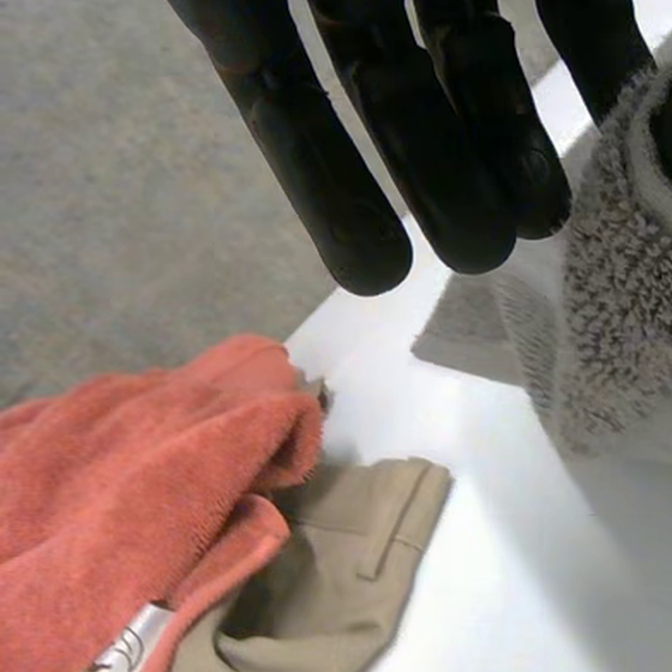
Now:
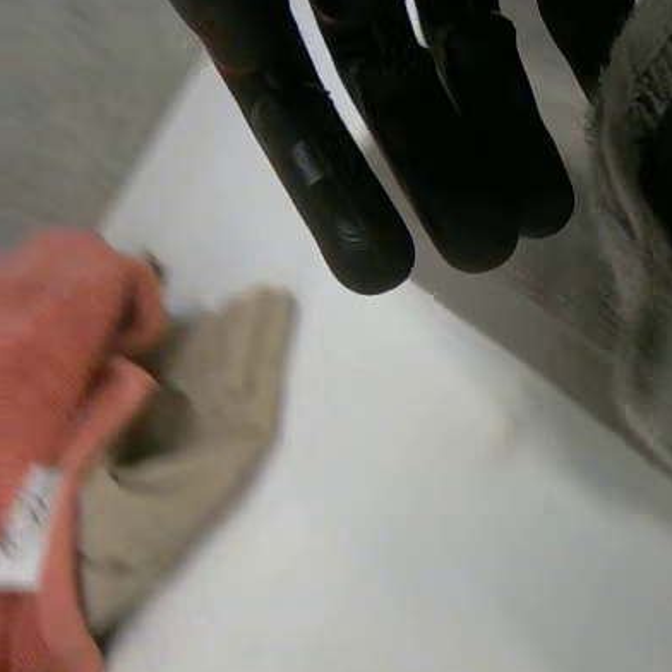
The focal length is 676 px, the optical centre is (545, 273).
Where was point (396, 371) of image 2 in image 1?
[549, 614]
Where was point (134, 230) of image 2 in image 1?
[314, 353]
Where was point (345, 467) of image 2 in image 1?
out of view
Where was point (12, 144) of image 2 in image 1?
[242, 254]
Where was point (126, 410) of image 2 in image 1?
[252, 562]
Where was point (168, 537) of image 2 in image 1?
out of view
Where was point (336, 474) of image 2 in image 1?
out of view
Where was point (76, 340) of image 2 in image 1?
[231, 467]
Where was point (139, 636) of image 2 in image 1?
out of view
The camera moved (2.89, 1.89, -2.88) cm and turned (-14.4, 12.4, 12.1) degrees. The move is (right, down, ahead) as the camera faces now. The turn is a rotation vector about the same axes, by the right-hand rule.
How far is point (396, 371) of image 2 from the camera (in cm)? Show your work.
Same point in image 1: (549, 614)
Lens distortion: small
With the camera's turn undone = (549, 614) rotated by (14.4, -12.4, -12.1) degrees = (457, 432)
Disparity in x = 457 - 396 = 61 px
Pixels from centre = 457 - 545 = -88 px
Depth = (focal length * move right - pixels from centre * move ahead) / disparity = (676 * 2.89 - (-88) * (-2.88)) / 61 = (1953.64 - 253.44) / 61 = 1700.2 / 61 = 27.9 cm
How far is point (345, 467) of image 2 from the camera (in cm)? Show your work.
Same point in image 1: out of view, so can't triangulate
Depth ≈ 26.8 cm
